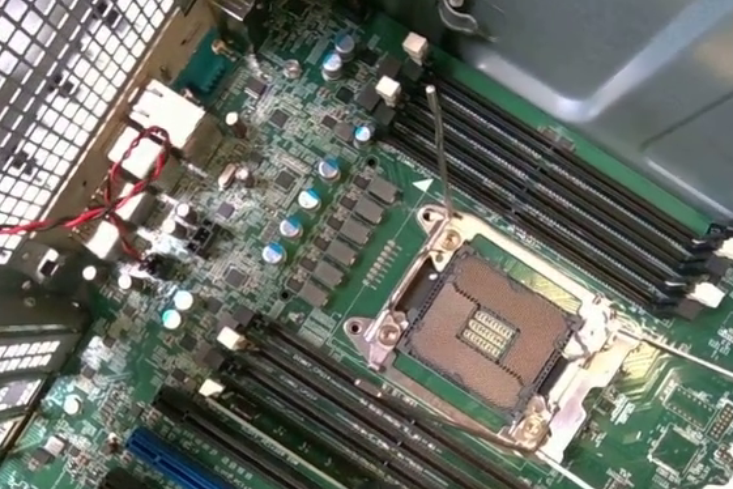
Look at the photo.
1. How wide should I open the fingers to get around the processor socket?
Roughly 5.8 centimeters.
